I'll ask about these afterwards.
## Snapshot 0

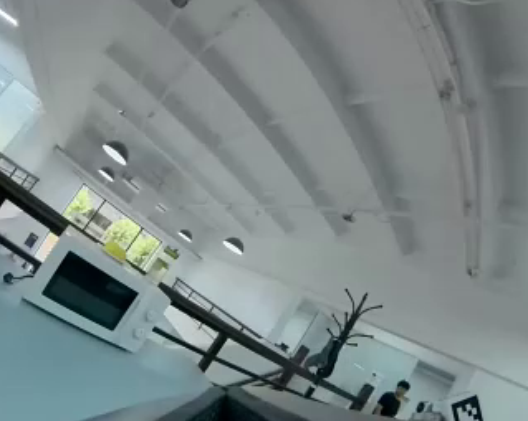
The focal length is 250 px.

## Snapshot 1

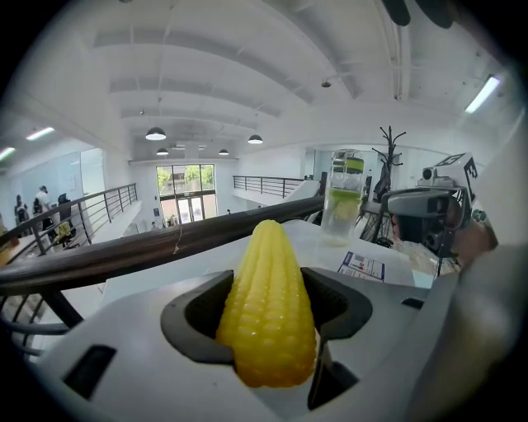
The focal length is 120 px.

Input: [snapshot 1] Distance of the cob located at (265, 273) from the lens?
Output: 0.09m.
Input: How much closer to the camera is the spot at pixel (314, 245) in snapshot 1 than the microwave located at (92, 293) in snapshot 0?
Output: 0.39m.
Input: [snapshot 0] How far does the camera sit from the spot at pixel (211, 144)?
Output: 4.86m.
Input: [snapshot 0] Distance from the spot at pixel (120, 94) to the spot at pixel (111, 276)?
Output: 5.46m.
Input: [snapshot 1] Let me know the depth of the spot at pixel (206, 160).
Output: 5.81m.
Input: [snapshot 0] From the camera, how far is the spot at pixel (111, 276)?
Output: 0.66m.
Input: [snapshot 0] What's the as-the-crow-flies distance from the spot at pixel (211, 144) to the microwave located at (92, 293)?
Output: 4.54m.
